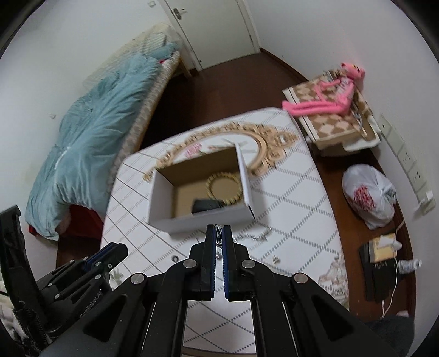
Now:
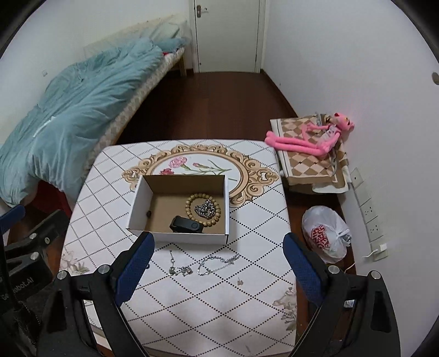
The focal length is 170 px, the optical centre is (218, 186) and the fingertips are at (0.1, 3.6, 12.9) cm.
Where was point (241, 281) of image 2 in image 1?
[277, 258]
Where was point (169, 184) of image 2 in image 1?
[184, 171]
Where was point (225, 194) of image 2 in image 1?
[239, 162]
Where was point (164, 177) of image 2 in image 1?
[178, 165]
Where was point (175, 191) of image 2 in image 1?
[193, 177]
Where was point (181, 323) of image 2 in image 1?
[216, 317]
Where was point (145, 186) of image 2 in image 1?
[161, 179]
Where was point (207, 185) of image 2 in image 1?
[222, 162]
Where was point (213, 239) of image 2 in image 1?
[237, 215]
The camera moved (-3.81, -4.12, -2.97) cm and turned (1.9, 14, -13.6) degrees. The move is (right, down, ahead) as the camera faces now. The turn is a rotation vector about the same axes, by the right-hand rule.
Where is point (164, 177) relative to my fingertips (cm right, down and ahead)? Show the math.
In image 1: (178, 165)
Lens distortion: small
Without the rotation = (178, 165) rotated by (-1.9, -14, 13.6) degrees = (137, 154)
Parallax in x = 137 - 164 = -27 px
Pixels from centre = 137 - 218 = -81 px
Depth = (focal length · move right - pixels from centre · move ahead) / parallax = (170 · (-3.81) - (-81) · (-2.97)) / (-27) = (-647.7 - 240.57) / (-27) = -888.27 / (-27) = 32.9 cm
Right of the camera ≈ -10.8 cm
Down from the camera ≈ -1.9 cm
Offset = (right, down, depth) - fingertips = (-10.8, -1.9, 32.9) - (0.1, 3.6, 12.9) = (-10.9, -5.5, 20.0) cm
Between the fingers? no
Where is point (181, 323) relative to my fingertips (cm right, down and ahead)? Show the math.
In image 1: (216, 317)
Lens distortion: too large to triangulate
Estimated depth ≈ 22.9 cm
Right of the camera ≈ -6.7 cm
Down from the camera ≈ 25.1 cm
Offset = (right, down, depth) - fingertips = (-6.7, 25.1, 22.9) - (0.1, 3.6, 12.9) = (-6.8, 21.5, 10.0) cm
Between the fingers? no
